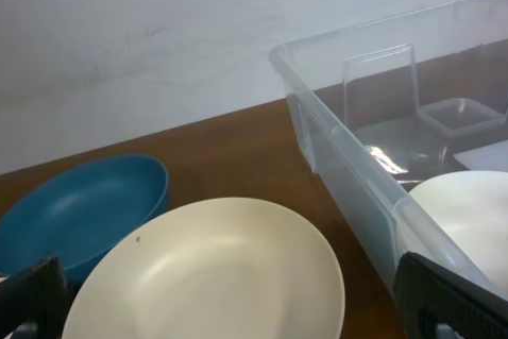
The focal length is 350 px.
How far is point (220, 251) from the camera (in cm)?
32.9
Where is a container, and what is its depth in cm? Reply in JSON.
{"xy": [430, 88], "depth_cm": 46.5}
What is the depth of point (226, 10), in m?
0.542
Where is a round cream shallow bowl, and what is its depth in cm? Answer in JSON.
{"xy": [223, 274], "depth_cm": 31.2}
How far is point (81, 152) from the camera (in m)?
0.619
